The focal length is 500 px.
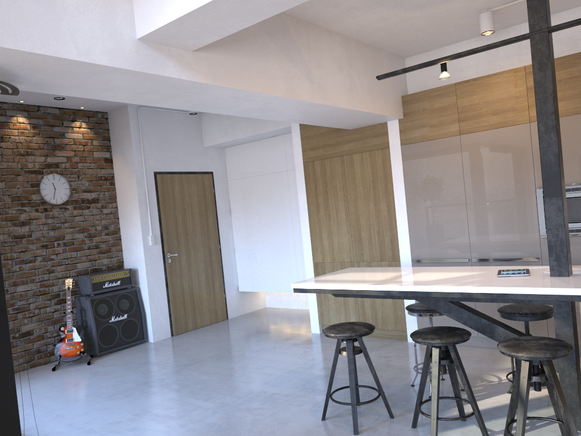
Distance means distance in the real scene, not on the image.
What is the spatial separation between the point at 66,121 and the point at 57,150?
1.25 ft

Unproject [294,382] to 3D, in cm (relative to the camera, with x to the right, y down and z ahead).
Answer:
(4, 133, 425)

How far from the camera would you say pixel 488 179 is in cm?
451

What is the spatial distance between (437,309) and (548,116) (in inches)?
55.1

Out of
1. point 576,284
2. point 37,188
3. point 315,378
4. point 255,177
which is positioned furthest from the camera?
point 255,177

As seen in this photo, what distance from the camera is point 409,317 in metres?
5.12

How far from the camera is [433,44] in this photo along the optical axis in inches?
185

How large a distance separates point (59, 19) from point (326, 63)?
2171 millimetres

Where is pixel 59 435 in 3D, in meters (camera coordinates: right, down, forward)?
(-1.68, 1.52, 3.65)

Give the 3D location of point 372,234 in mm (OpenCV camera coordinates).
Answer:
(865, 95, 5308)

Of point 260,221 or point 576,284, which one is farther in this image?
point 260,221

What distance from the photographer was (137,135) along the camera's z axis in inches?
246

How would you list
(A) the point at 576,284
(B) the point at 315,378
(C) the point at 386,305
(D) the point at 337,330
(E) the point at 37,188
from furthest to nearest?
(E) the point at 37,188 → (C) the point at 386,305 → (B) the point at 315,378 → (D) the point at 337,330 → (A) the point at 576,284

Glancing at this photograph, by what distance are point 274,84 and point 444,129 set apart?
2.00 metres

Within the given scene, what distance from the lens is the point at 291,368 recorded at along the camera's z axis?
465 cm

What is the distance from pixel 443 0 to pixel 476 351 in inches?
118

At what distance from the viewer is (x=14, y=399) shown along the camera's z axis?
100 inches

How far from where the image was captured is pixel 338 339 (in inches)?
133

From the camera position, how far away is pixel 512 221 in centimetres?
441

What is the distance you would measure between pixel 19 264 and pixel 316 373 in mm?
3496

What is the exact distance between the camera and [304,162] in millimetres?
5804

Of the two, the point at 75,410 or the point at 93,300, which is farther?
the point at 93,300

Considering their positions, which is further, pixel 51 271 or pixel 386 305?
pixel 51 271
